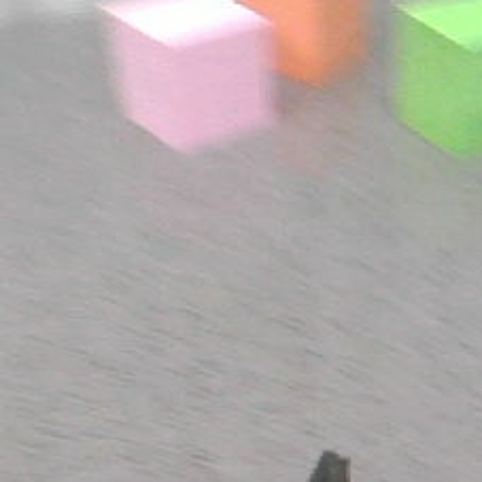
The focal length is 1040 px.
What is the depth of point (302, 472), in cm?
37.2
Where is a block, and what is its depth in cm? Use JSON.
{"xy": [190, 52], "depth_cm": 54.2}
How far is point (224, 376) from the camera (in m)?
0.416
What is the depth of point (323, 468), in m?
0.134
